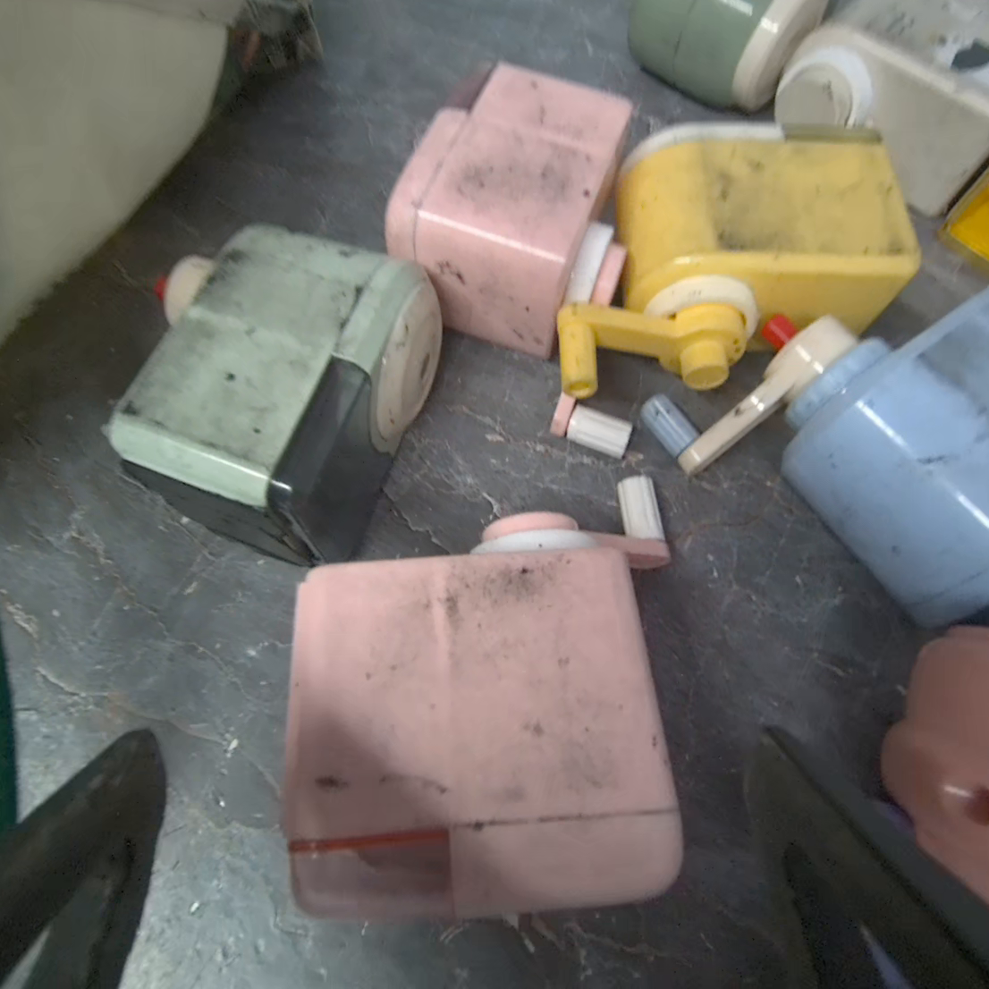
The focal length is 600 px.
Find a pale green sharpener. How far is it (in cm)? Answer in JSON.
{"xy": [272, 401], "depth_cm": 14.9}
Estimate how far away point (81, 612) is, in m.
0.185
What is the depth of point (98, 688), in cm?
17.4
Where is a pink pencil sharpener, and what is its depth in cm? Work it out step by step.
Position in the image: (481, 785)
Endpoints: (289, 711), (654, 693)
Apparent span = sqrt((654 - 289)^2 + (711 - 693)^2) = 365 px
Physical span ≈ 7.3 cm
Distance from the camera = focal length * physical span / apparent span = 600 * 7.3 / 365 = 12.0 cm
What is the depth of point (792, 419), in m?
0.183
